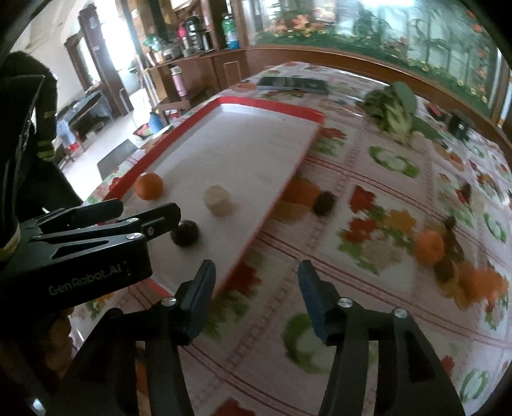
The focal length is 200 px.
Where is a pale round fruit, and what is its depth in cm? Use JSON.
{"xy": [218, 200], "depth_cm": 17.8}
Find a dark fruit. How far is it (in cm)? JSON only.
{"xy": [185, 234], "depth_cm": 17.2}
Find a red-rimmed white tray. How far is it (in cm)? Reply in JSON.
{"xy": [266, 104], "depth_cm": 28.9}
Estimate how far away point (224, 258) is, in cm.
17.3
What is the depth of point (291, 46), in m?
0.892
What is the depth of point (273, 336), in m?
0.132
